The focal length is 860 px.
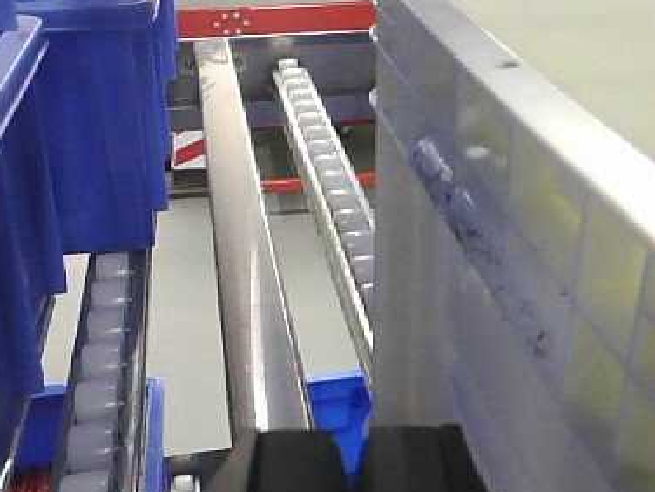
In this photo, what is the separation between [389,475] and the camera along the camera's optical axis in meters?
0.101

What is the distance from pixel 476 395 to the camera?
26.0 centimetres

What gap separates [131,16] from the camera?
0.519m

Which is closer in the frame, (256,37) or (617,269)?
(617,269)

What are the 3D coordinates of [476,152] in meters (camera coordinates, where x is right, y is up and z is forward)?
(0.037, 0.023, 0.212)

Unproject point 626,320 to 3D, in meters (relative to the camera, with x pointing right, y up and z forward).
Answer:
(0.049, -0.012, 0.141)

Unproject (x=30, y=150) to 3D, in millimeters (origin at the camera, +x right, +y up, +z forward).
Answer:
(-157, 50, 462)

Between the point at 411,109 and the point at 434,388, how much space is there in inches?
4.05

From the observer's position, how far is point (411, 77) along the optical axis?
0.265 m

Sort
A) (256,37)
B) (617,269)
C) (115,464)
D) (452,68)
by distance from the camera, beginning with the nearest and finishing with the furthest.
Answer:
1. (617,269)
2. (452,68)
3. (115,464)
4. (256,37)

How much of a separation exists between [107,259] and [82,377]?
12.4 centimetres

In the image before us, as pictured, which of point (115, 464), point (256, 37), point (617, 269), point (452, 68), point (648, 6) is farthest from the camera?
point (256, 37)

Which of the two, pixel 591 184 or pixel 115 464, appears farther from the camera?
pixel 115 464

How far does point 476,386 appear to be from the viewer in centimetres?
25.8

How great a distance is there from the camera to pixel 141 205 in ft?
1.951

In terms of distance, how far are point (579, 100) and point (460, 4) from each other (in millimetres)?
67

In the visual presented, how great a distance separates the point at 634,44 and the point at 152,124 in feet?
1.121

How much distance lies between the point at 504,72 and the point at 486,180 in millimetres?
26

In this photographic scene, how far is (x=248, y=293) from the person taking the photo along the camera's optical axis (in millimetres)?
509

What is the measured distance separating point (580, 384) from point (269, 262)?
393 millimetres

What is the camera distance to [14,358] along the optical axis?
424mm

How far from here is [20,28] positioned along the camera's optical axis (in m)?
0.457

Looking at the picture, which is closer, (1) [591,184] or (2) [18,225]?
(1) [591,184]
